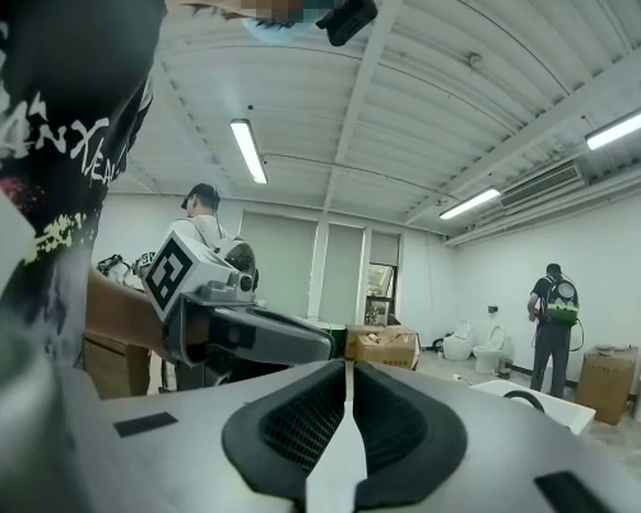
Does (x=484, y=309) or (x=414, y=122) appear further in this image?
(x=484, y=309)

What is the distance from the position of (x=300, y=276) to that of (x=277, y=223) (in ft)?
4.40

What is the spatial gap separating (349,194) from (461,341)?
153.48 inches

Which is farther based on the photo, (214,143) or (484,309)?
(484,309)

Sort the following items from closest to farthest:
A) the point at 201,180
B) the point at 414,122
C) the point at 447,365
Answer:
the point at 414,122 → the point at 447,365 → the point at 201,180

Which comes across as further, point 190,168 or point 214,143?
point 190,168

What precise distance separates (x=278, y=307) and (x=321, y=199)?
2543 millimetres

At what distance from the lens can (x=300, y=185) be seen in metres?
3.79

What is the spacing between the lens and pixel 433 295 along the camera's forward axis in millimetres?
4209

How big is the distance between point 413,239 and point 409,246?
0.21m

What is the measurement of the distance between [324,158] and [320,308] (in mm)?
2966

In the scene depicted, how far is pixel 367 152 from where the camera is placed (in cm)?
253.6

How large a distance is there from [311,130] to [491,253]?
436.5cm

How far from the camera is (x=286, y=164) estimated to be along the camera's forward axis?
315.4 centimetres

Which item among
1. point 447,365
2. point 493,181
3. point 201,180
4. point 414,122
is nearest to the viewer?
point 414,122

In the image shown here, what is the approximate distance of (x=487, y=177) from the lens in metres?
2.23

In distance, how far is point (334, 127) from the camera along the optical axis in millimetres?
2191

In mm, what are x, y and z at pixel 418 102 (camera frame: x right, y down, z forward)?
(946, -1625, 1536)

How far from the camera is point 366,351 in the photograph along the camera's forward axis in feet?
8.77

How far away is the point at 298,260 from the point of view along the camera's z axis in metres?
4.29

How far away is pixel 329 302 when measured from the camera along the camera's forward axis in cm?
417.0

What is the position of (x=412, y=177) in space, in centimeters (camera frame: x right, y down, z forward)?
(150.2, -135.8, 288.7)

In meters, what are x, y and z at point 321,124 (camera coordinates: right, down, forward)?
(-0.026, -1.648, 2.163)
